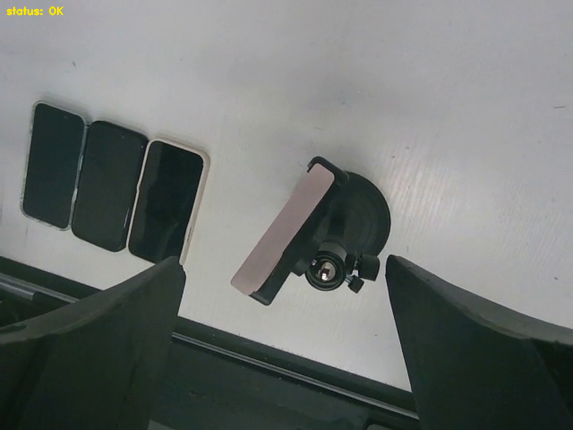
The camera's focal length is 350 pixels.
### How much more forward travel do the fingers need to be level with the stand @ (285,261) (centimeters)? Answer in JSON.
{"value_cm": 1.6}

